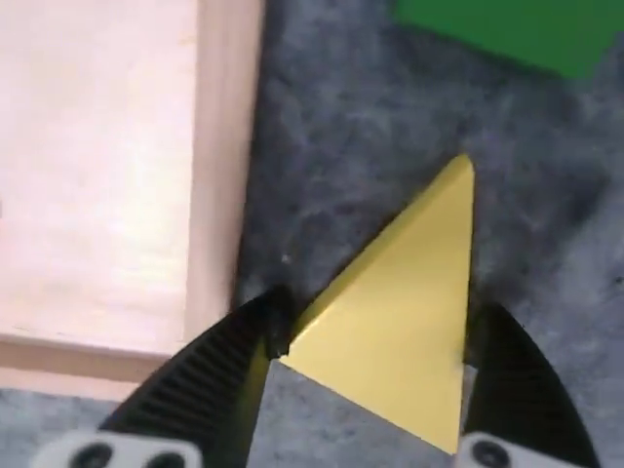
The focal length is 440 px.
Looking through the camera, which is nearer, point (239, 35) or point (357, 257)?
point (239, 35)

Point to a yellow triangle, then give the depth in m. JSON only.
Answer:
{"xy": [400, 312], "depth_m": 0.106}

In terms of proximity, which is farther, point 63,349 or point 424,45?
point 63,349

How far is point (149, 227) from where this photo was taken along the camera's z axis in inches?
4.08

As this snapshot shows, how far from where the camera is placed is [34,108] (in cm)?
8.9

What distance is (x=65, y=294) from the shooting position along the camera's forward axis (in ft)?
0.381

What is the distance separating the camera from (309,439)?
15.2cm

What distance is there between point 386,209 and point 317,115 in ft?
0.090

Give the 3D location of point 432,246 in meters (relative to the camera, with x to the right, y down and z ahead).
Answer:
(0.028, 0.004, 0.098)

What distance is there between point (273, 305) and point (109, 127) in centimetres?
5.5

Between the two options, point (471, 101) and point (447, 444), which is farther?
point (447, 444)

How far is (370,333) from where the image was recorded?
10.9 cm

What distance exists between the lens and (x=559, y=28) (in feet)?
0.236

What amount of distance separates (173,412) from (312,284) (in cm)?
4.6

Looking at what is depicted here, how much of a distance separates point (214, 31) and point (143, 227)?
1.91 inches

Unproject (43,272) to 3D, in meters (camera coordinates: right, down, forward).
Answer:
(-0.066, 0.011, 0.112)

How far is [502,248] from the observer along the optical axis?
107mm

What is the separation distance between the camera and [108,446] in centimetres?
7.2
